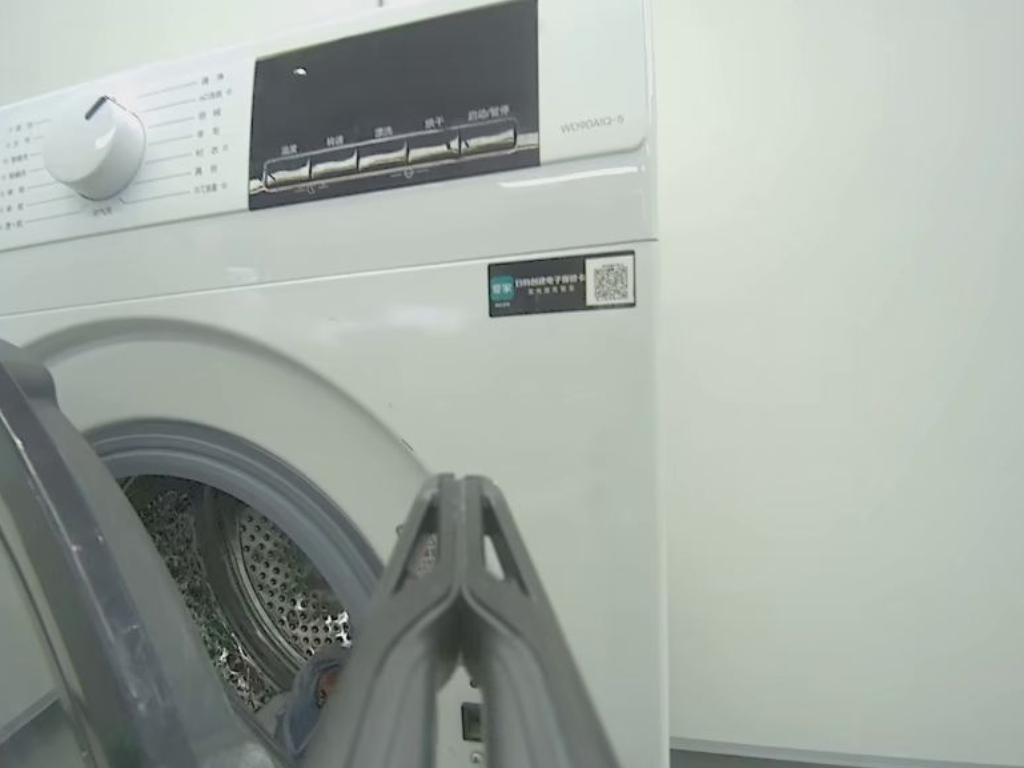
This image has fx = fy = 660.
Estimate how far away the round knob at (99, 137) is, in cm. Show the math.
Physical span ≈ 4.6 cm
Endpoints: (69, 186), (119, 106)
Span in pixels = √((119 - 69)² + (186 - 106)²) = 94 px
Distance = focal length · physical span / span in pixels = 660 · 4.6 / 94 = 32.3 cm
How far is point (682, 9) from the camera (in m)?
0.726
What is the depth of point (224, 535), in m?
0.720
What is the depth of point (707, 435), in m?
0.820
